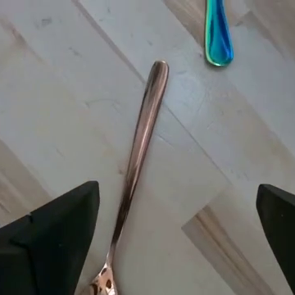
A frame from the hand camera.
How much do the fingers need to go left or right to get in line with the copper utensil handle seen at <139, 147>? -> Left 0.021 m
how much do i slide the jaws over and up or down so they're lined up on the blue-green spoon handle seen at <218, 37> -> Right 0.030 m, up 0.063 m
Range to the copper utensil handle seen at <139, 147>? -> Roughly 0.169 m
